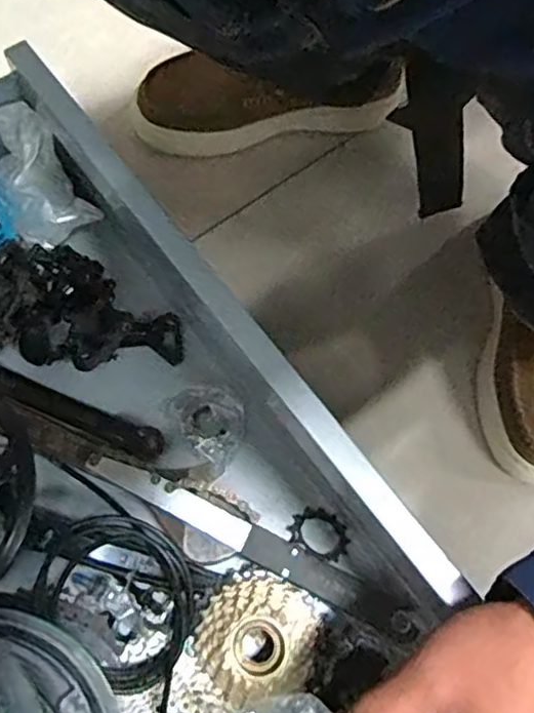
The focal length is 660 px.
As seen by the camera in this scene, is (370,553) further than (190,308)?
No

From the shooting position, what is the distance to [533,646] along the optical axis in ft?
1.058

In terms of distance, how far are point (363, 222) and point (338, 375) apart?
0.164m

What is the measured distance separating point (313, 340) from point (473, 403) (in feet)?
0.518

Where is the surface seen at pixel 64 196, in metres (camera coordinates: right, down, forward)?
(-0.181, -0.143, 0.584)

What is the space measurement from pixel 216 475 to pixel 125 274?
20.1 cm

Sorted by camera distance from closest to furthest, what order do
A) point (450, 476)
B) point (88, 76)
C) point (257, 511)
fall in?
1. point (257, 511)
2. point (450, 476)
3. point (88, 76)

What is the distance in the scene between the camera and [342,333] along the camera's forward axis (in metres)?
0.645

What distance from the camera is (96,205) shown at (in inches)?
23.75

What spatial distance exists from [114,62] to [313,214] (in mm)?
279

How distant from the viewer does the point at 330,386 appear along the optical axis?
24.62 inches

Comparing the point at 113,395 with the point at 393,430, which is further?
the point at 393,430

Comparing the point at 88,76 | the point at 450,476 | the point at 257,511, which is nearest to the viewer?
the point at 257,511

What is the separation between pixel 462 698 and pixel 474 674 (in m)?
0.012

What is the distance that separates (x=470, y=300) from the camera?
2.134 feet

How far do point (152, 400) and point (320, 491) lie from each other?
6.33 inches

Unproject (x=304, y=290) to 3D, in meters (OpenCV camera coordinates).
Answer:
(0.037, -0.064, 0.651)

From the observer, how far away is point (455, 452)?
0.606 m

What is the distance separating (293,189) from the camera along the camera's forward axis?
26.83 inches

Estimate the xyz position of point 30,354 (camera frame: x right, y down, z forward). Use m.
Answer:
(-0.200, -0.002, 0.551)

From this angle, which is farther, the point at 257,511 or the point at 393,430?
the point at 393,430

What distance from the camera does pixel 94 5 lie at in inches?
27.57

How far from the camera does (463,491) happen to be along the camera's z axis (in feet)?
1.951
